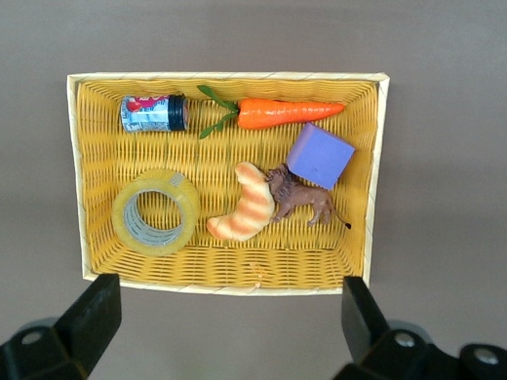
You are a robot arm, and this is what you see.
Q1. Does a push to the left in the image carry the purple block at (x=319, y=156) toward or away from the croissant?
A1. Toward.

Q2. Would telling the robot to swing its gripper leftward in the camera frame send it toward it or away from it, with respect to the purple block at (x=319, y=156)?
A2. Away from it.

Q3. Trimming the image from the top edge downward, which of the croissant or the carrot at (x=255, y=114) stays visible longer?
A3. The croissant.

